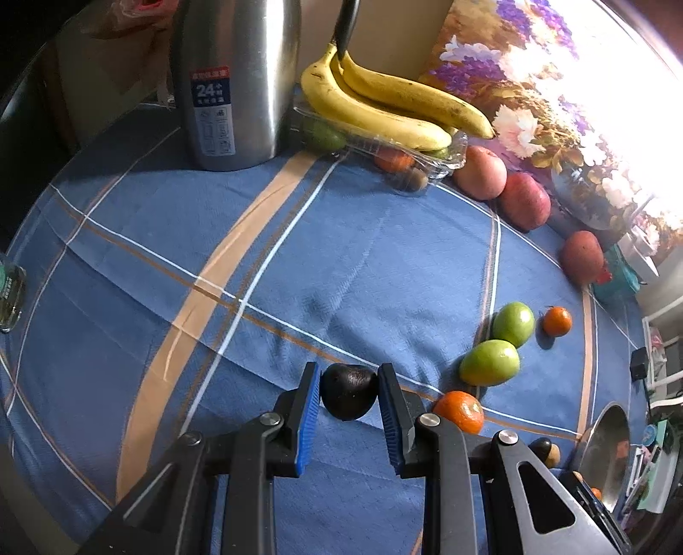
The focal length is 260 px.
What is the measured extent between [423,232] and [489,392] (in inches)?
6.28

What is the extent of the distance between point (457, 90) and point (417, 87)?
0.091 m

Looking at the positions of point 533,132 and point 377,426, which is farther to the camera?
point 533,132

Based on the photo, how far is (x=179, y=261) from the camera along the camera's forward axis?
0.179m

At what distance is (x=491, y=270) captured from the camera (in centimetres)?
24.1

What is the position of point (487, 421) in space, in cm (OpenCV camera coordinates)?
(11.9, 10.1, 18.0)

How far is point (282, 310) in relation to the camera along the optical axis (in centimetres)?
18.3

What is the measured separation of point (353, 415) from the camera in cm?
11.4

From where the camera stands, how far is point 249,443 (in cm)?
6.3

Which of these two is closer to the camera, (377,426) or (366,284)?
(377,426)

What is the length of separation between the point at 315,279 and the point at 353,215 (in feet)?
0.244

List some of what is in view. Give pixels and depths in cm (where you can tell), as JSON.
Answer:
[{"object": "bananas", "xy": [376, 106], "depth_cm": 22.2}, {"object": "clear plastic tray", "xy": [384, 144]}, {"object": "blue checked cloth", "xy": [298, 255], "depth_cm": 20.2}, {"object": "smaller orange", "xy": [557, 320], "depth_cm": 21.0}]

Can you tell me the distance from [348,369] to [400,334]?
0.087 metres

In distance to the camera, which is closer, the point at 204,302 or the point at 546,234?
the point at 204,302

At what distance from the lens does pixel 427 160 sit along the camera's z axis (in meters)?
0.207

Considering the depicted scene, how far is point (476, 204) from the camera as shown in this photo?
27.6 centimetres

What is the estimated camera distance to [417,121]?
207mm

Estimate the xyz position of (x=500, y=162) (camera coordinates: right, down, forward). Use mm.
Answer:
(189, -170, 247)
